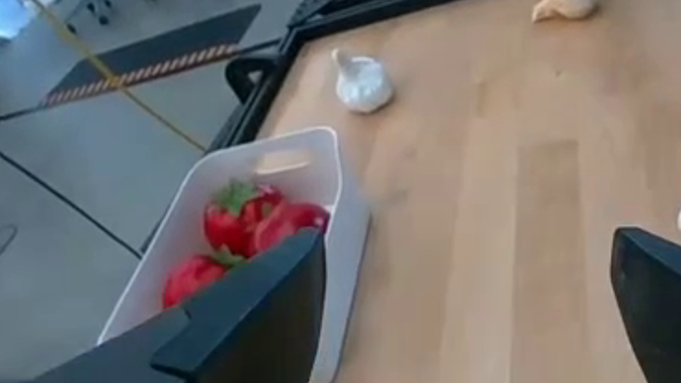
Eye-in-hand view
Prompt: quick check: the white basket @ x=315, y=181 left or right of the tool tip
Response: left

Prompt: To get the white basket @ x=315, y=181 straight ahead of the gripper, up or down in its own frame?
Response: down

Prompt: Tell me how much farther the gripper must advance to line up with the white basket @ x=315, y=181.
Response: about 14.2 in

